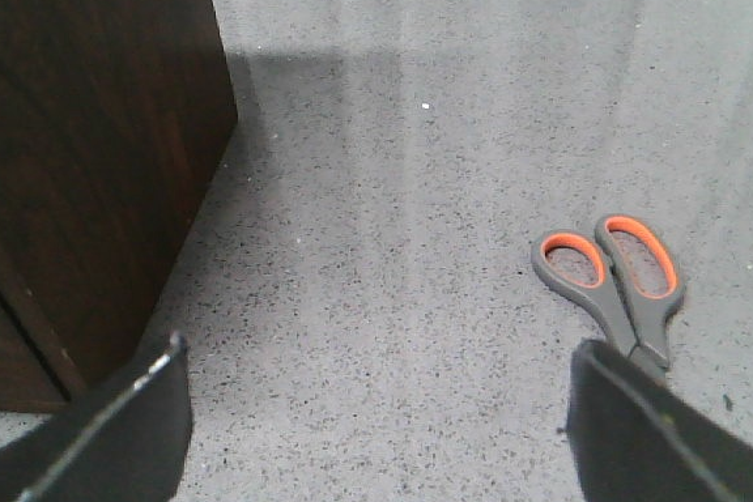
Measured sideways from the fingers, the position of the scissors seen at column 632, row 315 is 5 in right.
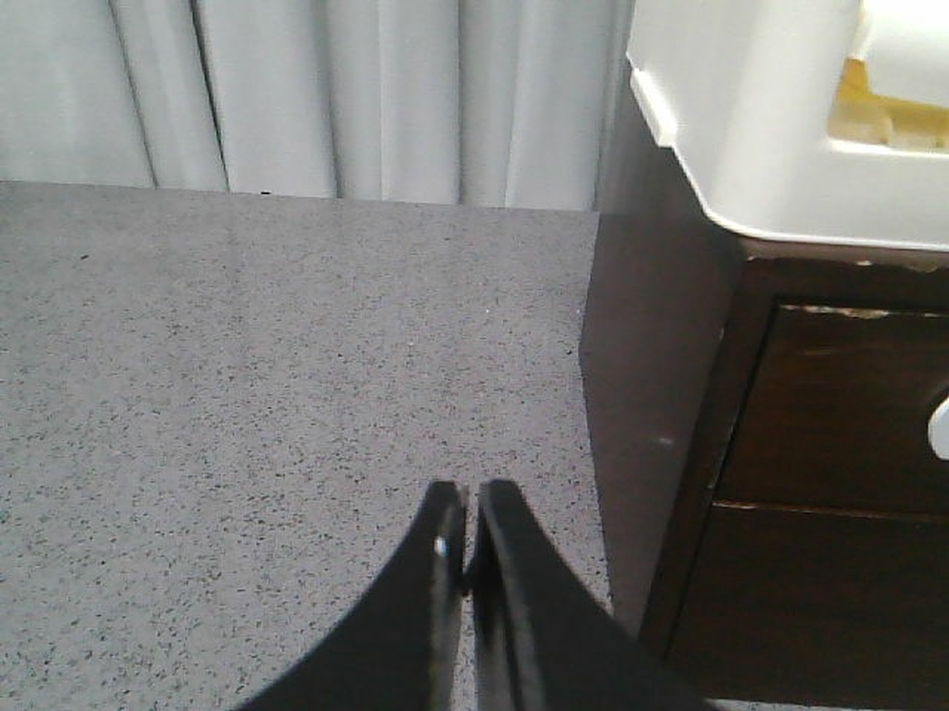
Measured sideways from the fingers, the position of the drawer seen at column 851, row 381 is 5 in right.
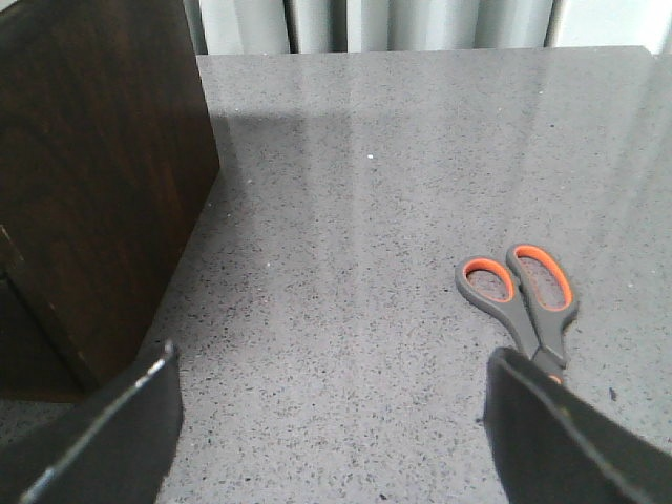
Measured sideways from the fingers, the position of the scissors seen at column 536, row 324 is 5 in right.
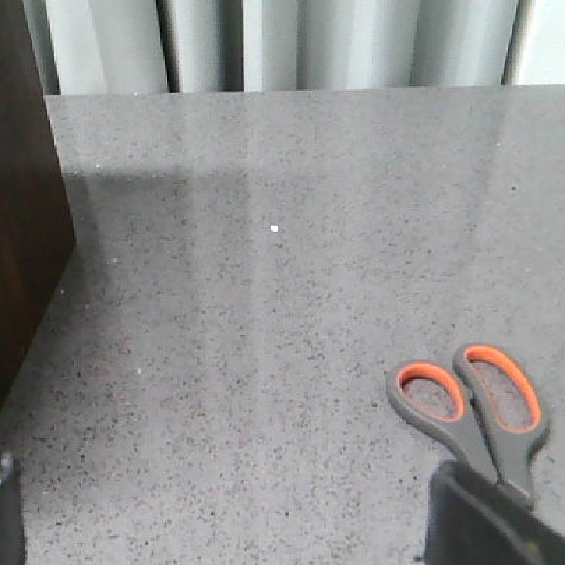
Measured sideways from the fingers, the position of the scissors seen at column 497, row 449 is 5 in right.
